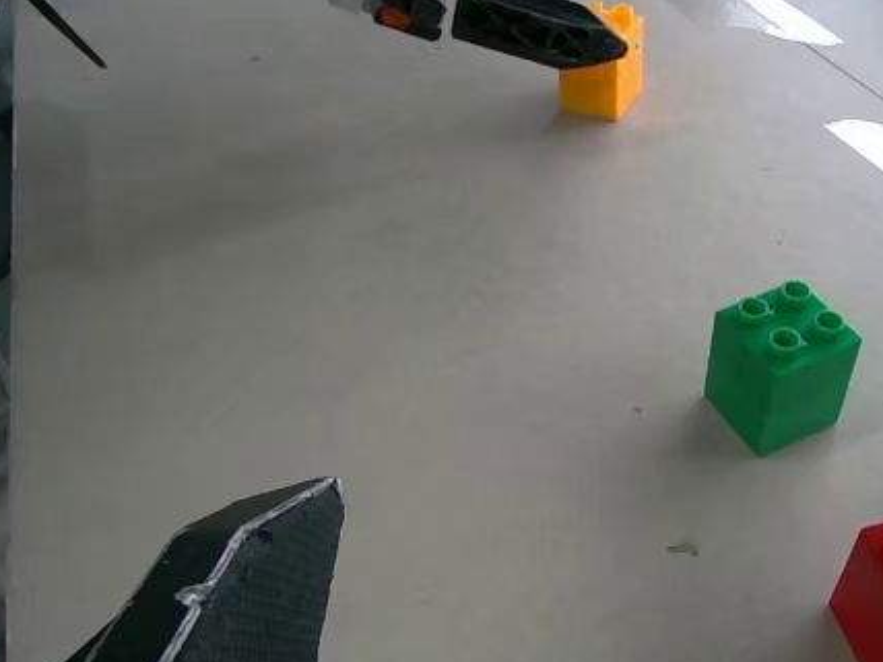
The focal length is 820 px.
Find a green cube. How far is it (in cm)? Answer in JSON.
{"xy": [782, 357], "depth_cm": 22.0}
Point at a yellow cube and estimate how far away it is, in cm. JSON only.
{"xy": [599, 91], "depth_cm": 36.7}
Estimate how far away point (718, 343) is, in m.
0.24
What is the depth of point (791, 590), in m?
0.21
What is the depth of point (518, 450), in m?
0.25
